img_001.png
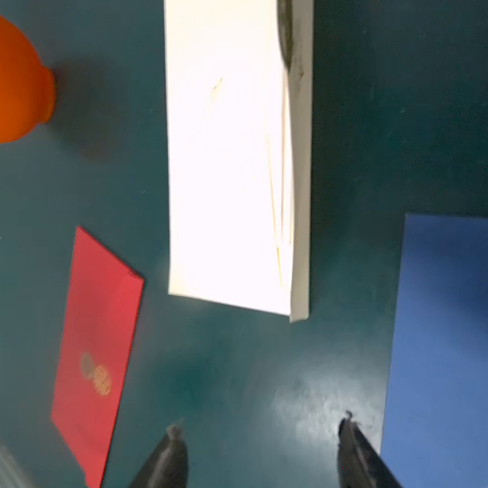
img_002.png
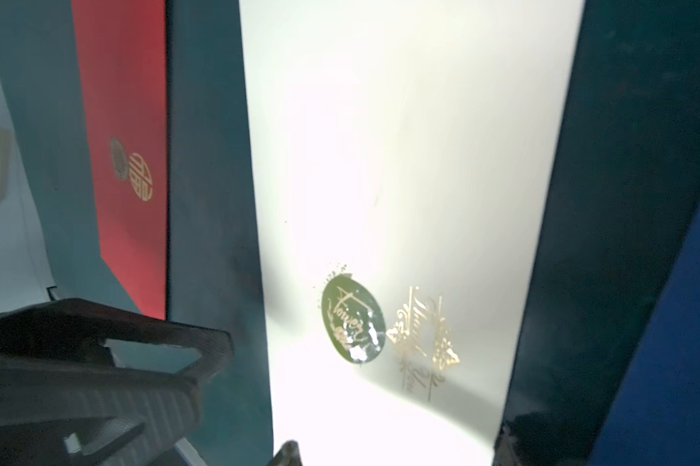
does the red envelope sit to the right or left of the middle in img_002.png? left
